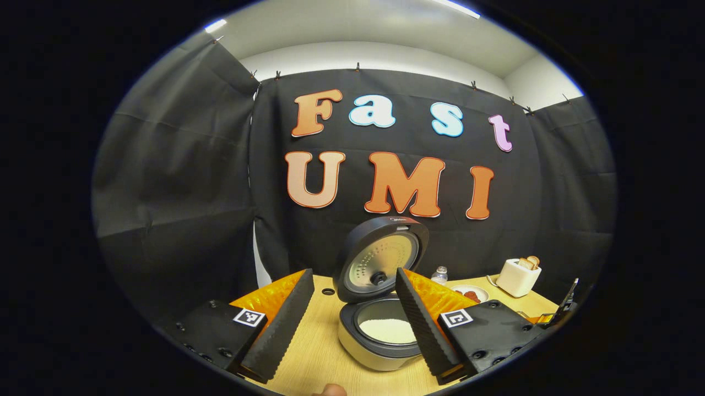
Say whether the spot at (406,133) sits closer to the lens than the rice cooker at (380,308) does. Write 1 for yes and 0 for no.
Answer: 0
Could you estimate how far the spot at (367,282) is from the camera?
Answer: Approximately 35.9 cm
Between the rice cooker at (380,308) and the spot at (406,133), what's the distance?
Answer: Approximately 79.6 cm
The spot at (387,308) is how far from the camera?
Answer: Approximately 37.8 cm
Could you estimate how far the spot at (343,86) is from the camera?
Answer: Approximately 77.2 cm
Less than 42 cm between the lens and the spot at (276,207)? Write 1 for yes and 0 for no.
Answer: 0
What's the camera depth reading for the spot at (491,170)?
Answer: Approximately 70.4 cm
